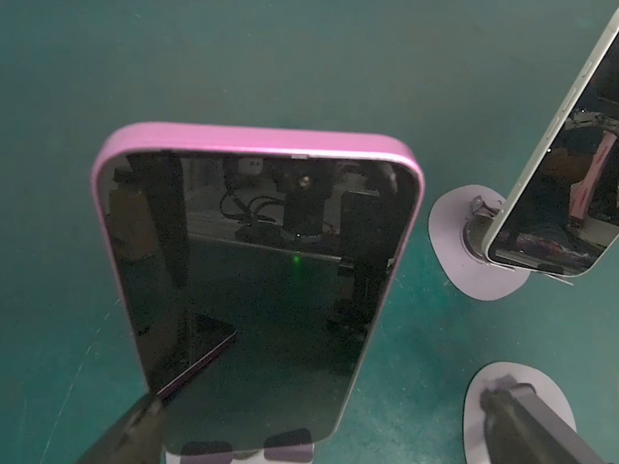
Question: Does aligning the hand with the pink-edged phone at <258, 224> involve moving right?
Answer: No.

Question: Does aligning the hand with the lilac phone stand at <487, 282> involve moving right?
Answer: Yes.

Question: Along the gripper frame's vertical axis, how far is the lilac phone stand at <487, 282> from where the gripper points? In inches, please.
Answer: Down by 3.7 in.

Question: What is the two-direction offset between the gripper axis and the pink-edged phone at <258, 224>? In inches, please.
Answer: Left by 0.6 in and up by 1.7 in.

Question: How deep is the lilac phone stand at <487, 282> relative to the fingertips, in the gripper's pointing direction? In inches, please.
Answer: About 6.6 in.

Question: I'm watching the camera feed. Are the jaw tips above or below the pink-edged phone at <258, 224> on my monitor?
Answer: Below.

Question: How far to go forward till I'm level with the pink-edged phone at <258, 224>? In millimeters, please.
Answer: About 13 mm.

